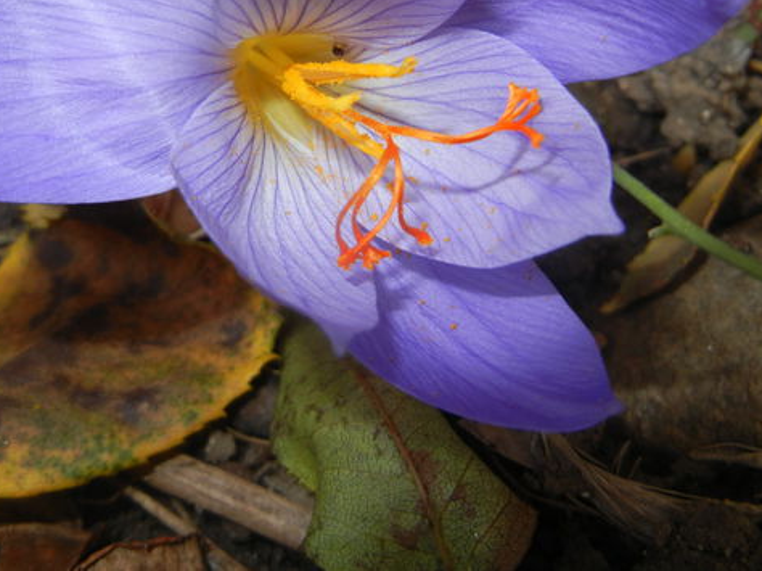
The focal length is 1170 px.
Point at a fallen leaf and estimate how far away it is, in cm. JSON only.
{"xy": [77, 362], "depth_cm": 13.2}
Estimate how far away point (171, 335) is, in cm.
13.5
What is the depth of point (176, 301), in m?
0.137
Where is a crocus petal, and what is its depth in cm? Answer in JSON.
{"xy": [24, 89], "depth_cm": 10.4}
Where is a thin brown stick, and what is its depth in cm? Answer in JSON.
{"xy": [233, 499], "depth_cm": 13.4}
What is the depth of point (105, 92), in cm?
10.7
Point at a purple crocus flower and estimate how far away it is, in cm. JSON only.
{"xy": [328, 113], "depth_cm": 11.7}
